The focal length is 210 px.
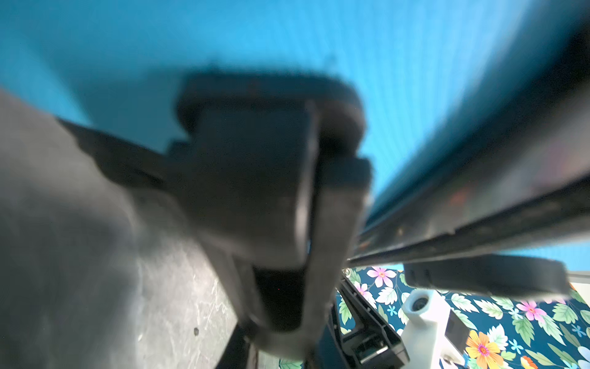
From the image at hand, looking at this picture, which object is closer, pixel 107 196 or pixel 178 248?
pixel 107 196

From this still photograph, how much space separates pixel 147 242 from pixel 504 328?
946 mm

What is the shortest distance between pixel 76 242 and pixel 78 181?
17 mm

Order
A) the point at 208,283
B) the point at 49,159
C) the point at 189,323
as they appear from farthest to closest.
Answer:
1. the point at 208,283
2. the point at 189,323
3. the point at 49,159

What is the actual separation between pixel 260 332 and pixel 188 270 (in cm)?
6.8

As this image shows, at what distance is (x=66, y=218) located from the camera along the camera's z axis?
0.188 feet

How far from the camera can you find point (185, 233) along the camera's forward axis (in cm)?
11.0

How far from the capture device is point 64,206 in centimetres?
5.6

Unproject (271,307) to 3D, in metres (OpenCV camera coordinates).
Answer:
(-0.004, 0.033, 0.060)

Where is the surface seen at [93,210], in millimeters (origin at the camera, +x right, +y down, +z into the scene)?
(-60, 7, 64)

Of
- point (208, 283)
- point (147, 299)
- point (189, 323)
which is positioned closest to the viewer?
point (147, 299)

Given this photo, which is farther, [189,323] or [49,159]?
[189,323]

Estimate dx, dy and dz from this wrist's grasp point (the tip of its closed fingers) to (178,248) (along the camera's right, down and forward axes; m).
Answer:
(-0.054, -0.021, 0.011)

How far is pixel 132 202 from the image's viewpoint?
0.078 m

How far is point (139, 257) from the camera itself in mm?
82

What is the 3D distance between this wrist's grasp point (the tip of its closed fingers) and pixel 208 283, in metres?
0.066

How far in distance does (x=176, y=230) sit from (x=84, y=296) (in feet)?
0.140

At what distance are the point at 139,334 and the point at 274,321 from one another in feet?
0.203

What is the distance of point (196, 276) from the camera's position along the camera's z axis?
0.122 m

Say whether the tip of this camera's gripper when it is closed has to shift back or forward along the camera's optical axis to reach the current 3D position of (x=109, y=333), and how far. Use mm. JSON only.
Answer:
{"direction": "back", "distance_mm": 23}

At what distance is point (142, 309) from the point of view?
84 millimetres

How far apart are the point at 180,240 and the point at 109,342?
0.142 feet

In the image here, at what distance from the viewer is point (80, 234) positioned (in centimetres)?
6.1

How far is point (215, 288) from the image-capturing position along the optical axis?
14.6cm

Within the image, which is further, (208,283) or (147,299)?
(208,283)

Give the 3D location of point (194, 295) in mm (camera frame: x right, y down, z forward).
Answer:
(-53, 60, 119)

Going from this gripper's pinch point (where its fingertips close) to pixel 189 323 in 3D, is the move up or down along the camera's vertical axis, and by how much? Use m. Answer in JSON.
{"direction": "down", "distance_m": 0.022}
